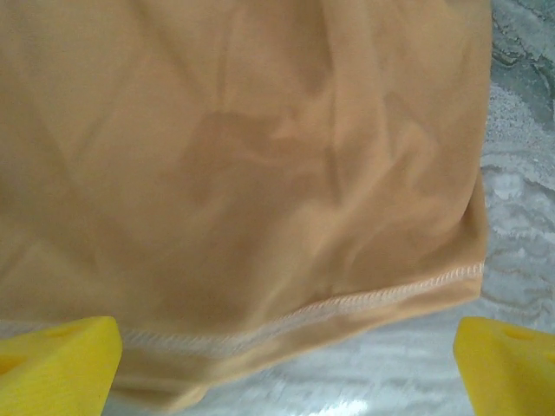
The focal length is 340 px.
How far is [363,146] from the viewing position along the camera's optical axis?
6.29 inches

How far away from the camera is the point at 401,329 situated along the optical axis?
153 mm

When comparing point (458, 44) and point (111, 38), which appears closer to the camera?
point (111, 38)

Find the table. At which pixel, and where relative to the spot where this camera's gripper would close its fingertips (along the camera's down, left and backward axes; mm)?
[520, 225], offset (-25, -132, -95)

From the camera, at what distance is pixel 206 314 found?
126 mm

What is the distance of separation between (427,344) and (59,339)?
0.481 ft

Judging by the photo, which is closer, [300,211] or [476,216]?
[300,211]

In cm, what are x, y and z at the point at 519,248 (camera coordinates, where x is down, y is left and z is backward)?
(2.2, -13.1, -18.5)

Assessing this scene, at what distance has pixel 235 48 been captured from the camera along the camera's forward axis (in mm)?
145

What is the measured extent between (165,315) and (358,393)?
0.09 m

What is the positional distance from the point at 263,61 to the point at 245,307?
0.341 ft

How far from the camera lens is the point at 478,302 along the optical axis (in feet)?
0.56

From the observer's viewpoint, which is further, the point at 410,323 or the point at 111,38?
the point at 410,323

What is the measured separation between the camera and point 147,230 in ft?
0.40

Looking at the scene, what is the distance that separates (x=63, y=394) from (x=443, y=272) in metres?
0.15

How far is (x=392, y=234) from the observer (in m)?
0.16

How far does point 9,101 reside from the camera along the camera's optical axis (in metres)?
0.11

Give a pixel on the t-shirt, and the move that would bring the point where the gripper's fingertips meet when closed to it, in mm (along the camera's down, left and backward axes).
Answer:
(244, 156), offset (-56, 17, -46)

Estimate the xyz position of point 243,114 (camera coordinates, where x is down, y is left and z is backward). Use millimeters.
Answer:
(-39, 16, -141)
